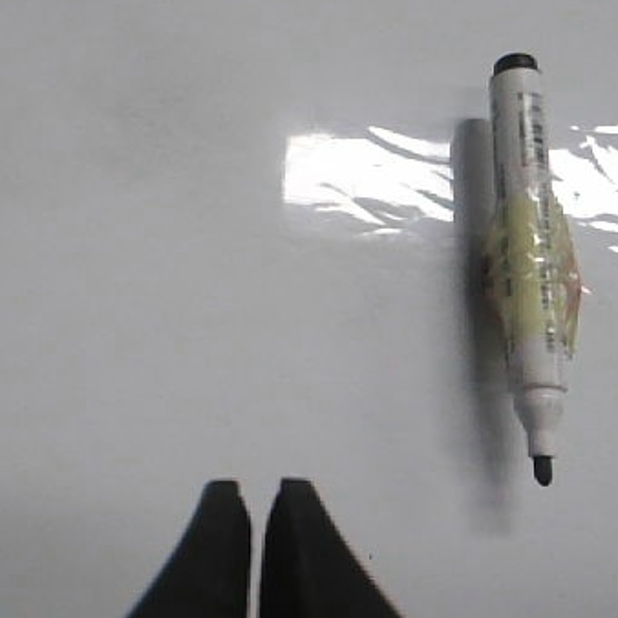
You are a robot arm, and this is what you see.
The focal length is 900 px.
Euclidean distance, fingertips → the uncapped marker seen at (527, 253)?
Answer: 16.9 cm
